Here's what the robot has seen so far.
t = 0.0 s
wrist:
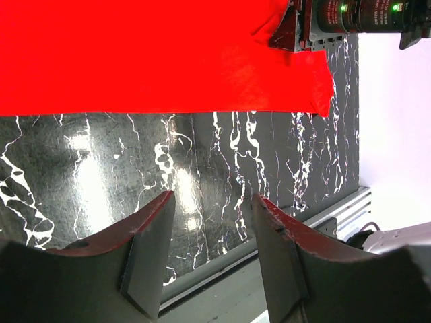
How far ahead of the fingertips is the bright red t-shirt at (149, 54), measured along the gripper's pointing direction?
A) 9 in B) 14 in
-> A)
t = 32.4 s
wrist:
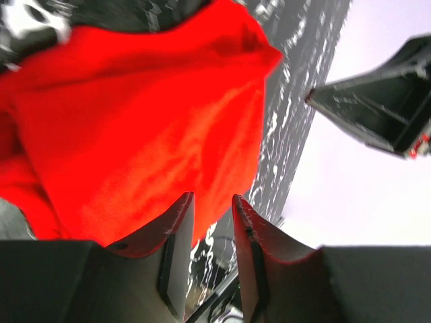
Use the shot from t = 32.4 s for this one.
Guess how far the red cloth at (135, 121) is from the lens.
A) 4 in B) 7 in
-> B)
